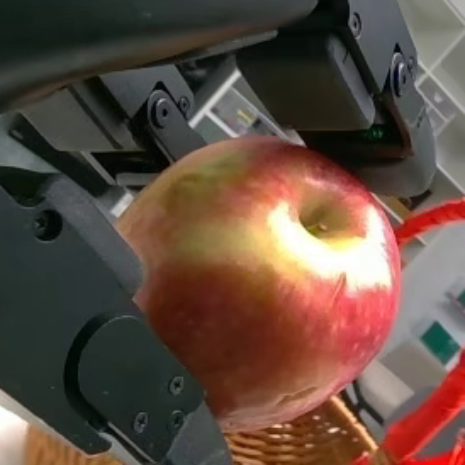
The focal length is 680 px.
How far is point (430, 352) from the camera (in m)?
3.640
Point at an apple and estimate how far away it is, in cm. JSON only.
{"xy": [265, 248], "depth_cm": 13.0}
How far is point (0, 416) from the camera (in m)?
0.330
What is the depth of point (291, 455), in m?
0.360
